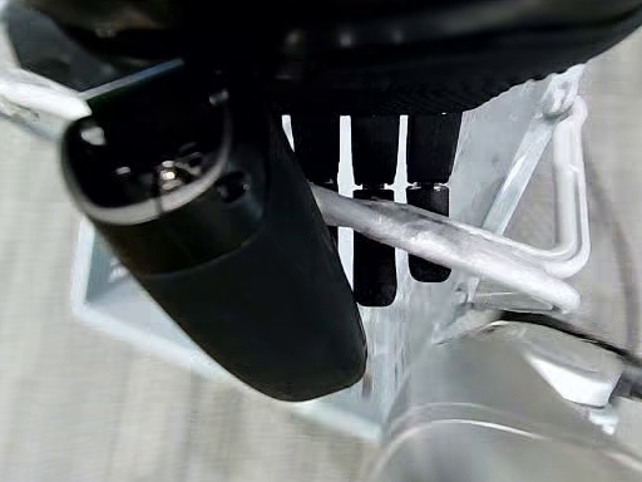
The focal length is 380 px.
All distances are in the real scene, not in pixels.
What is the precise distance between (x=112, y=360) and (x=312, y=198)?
0.796 meters

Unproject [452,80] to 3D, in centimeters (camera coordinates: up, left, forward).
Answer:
(2.6, -2.1, 5.9)

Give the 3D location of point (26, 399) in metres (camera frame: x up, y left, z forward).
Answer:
(-0.296, 0.547, 0.753)

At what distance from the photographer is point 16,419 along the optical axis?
2.464 feet

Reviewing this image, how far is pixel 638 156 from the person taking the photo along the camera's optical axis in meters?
0.585

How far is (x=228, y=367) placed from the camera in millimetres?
73

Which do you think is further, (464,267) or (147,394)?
(147,394)

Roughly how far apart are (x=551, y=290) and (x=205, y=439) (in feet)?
2.299

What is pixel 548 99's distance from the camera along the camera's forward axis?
0.195 meters

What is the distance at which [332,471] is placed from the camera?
0.617 meters

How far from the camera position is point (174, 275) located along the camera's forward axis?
58mm

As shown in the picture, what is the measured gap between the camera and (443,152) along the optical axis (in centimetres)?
10.1

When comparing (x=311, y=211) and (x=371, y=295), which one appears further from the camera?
(x=371, y=295)

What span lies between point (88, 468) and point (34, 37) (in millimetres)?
863

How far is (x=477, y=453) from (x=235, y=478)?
0.614 m

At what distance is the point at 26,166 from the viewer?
0.836m

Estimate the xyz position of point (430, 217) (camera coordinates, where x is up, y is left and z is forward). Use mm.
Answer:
(7, -30, 103)

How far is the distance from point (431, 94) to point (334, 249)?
1.32 inches

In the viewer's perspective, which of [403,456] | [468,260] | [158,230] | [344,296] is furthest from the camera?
[403,456]

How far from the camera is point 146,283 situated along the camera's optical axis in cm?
6.0

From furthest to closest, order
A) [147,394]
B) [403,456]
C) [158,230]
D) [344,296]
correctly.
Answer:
1. [147,394]
2. [403,456]
3. [344,296]
4. [158,230]

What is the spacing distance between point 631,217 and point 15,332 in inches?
44.52

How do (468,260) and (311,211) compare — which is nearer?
(311,211)
